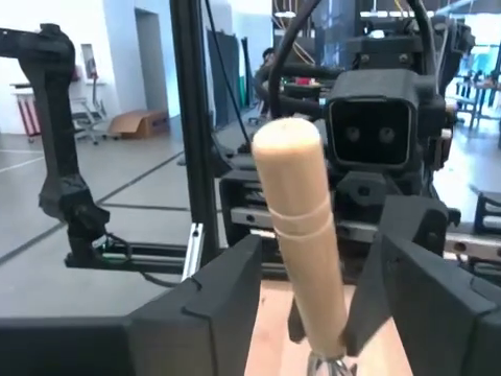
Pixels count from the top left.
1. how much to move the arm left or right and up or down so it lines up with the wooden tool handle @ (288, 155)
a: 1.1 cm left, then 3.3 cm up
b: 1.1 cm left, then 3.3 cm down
a
